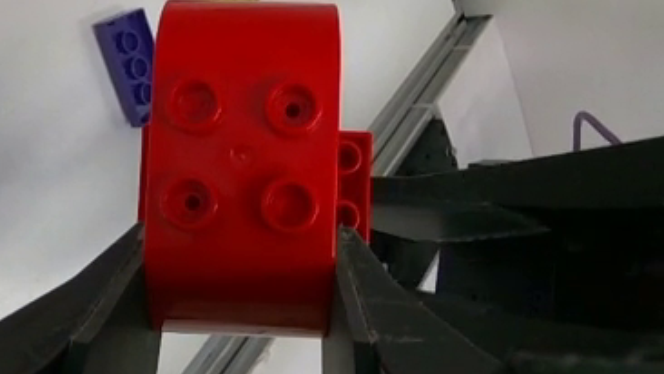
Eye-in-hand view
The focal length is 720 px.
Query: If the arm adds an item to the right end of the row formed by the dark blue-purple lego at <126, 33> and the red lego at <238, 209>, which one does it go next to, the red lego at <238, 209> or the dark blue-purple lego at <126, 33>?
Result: the red lego
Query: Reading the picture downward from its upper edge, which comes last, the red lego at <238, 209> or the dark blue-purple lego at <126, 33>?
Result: the red lego
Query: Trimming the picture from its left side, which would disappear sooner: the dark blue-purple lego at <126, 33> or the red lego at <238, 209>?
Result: the dark blue-purple lego
